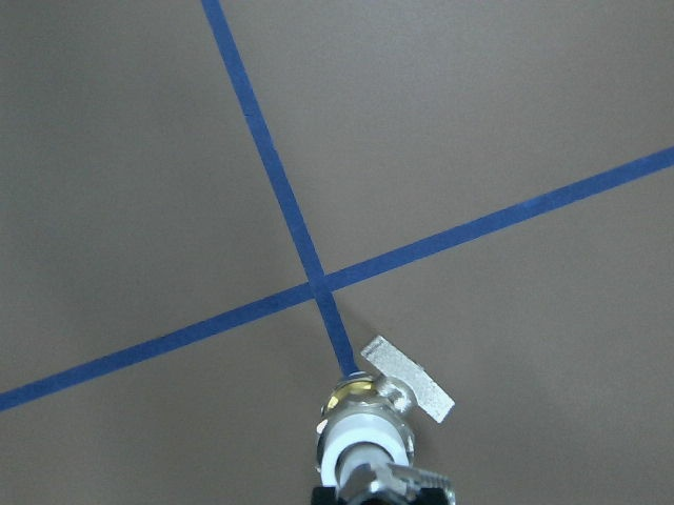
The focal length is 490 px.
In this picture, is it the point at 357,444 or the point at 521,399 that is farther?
the point at 521,399

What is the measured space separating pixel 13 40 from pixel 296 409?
28.0 centimetres

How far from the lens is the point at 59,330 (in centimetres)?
28.8

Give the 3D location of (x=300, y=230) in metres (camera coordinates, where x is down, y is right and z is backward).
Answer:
(-0.011, -0.021, -0.280)

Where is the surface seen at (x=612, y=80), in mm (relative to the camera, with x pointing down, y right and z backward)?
(-96, 154, -271)

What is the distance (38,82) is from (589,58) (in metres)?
0.322

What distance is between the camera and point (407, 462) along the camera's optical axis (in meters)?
0.204

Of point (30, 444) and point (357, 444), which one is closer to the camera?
point (357, 444)

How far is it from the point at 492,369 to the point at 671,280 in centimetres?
11.0

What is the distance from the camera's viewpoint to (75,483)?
0.286 meters

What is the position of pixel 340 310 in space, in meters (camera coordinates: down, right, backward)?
(0.035, 0.002, -0.279)

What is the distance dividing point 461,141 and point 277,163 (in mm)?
106

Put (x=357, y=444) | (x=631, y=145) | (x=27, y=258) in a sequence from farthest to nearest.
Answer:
(x=27, y=258) > (x=631, y=145) > (x=357, y=444)

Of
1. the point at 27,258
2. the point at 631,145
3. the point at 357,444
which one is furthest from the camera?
the point at 27,258

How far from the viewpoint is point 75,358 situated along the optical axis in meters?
0.288

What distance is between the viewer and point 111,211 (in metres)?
0.288

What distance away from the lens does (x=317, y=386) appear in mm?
279

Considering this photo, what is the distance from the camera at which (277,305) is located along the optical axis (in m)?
0.281

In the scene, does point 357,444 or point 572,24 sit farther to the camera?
point 572,24

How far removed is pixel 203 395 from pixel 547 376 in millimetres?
196

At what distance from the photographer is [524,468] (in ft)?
0.888

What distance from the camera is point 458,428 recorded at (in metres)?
0.273

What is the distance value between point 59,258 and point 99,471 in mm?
129
